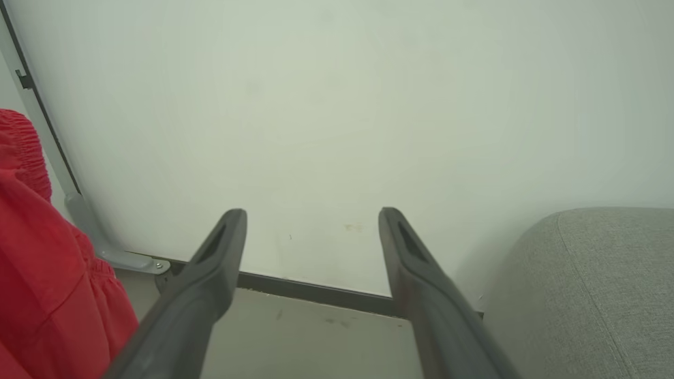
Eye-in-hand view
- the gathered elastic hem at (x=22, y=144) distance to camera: 19.2 cm
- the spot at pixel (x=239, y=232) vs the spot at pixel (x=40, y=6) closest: the spot at pixel (x=239, y=232)
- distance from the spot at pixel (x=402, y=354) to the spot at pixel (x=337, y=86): 47.6 cm
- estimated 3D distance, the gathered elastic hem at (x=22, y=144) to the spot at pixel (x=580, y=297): 45.3 cm
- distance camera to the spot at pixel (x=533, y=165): 47.1 cm
